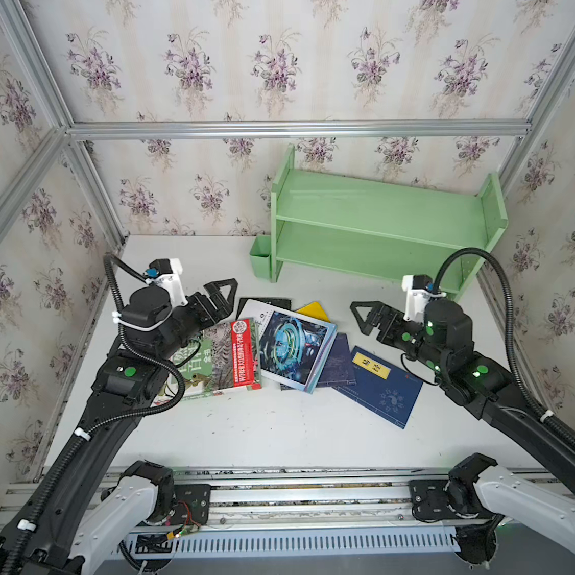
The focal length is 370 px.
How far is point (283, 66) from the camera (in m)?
0.921
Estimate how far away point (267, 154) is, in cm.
109.2
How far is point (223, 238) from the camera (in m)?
1.248
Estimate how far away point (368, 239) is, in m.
0.859
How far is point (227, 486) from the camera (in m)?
0.774
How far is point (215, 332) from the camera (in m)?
0.946
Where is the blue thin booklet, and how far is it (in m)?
(391, 392), 0.892 m
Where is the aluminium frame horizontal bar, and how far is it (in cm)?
(224, 129), 101.8 cm
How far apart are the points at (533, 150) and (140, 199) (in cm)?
115.1
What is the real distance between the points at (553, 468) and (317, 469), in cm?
46.6
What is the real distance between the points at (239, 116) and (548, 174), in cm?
82.4
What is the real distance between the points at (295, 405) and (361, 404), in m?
0.155
